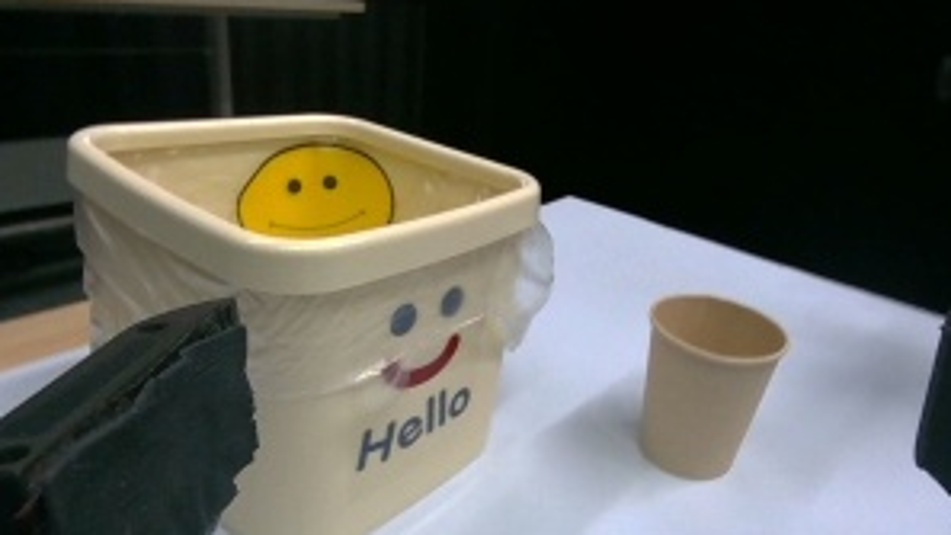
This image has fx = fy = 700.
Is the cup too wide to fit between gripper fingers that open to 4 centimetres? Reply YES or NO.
YES
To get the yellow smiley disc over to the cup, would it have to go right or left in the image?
Right
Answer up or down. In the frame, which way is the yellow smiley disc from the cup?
Up
